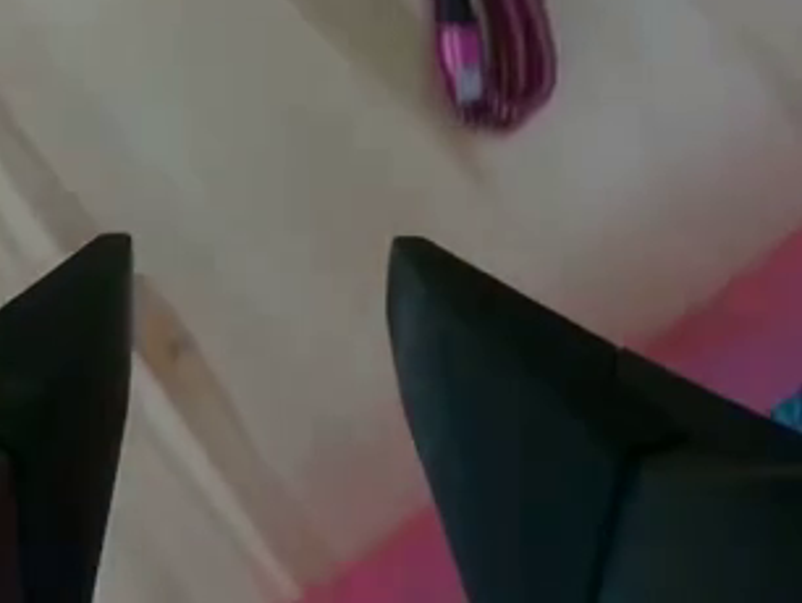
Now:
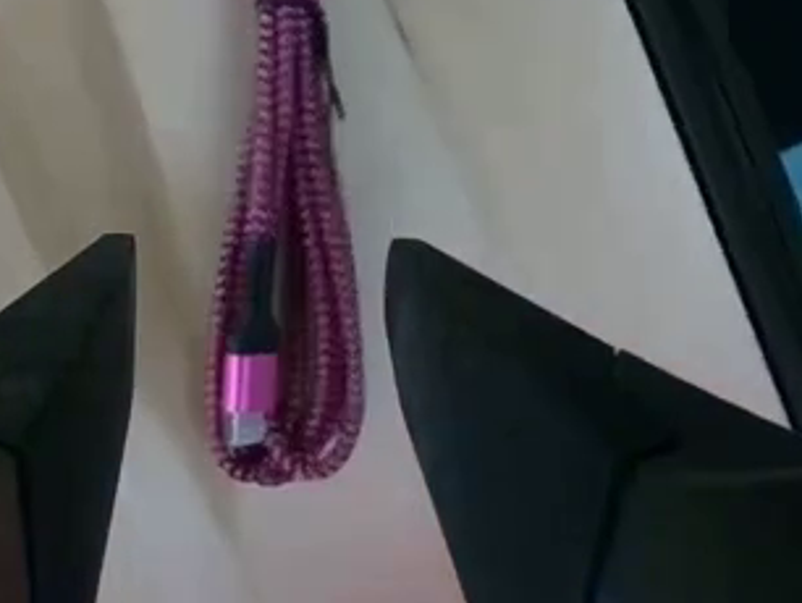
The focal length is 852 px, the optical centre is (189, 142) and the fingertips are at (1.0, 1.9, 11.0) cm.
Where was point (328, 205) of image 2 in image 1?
out of view
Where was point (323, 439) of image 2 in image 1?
[531, 88]
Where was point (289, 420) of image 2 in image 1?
[503, 80]
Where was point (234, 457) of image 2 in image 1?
[465, 110]
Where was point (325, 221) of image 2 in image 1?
out of view
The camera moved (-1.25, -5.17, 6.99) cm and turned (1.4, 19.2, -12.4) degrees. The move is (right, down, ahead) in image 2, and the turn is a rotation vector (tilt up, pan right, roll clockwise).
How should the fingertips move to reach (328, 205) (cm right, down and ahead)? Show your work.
Match in image 1: out of view, so can't triangulate
Depth by eye ~ 15.5 cm
Right of the camera = (x - centre x) * depth / focal length = (328 - 189) * 15.5 / 852 = 2.5 cm
Down from the camera = (y - centre y) * depth / focal length = (205 - 142) * 15.5 / 852 = 1.1 cm
From the fingertips = (right, down, depth) - fingertips = (2.5, 1.1, 15.5) - (1.0, 1.9, 11.0) = (1.5, -0.8, 4.5) cm
Between the fingers? no
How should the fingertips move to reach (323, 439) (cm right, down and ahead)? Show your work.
Match in image 1: (531, 88)
Lens distortion: small
Corrected for the turn = (531, 88) rotated by (-1.4, -19.2, 12.4) degrees = (232, 152)
Shift in y = 152 - 439 = -287 px
Pixels from centre = 152 - 142 = 10 px
Depth = (focal length * move down - pixels from centre * move ahead) / shift = (852 * (-5.17) - 10 * 6.99) / (-287) = (-4404.84 - 69.9) / (-287) = -4474.74 / (-287) = 15.6 cm
Right of the camera = (x - centre x) * depth / focal length = (323 - 189) * 15.6 / 852 = 2.5 cm
Down from the camera = (y - centre y) * depth / focal length = (439 - 142) * 15.6 / 852 = 5.4 cm
From the fingertips = (right, down, depth) - fingertips = (2.5, 5.4, 15.6) - (1.0, 1.9, 11.0) = (1.5, 3.5, 4.6) cm
Between the fingers? no
